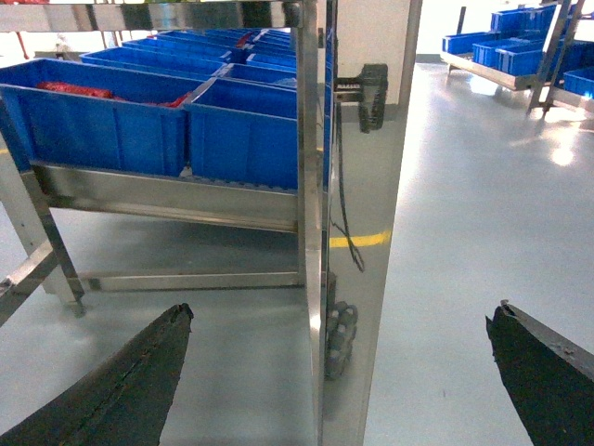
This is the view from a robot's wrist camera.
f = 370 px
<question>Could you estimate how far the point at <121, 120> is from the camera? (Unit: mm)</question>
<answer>Around 815 millimetres</answer>
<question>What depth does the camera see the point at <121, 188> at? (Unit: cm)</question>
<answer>Around 85.6 centimetres</answer>
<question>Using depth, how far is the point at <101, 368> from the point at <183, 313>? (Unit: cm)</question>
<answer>Around 2.6 centimetres</answer>
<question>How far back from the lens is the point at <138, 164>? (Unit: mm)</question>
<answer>Around 875 millimetres</answer>
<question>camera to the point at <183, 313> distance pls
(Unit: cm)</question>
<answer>Around 10.0 centimetres</answer>
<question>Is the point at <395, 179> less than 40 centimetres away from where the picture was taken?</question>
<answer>Yes</answer>
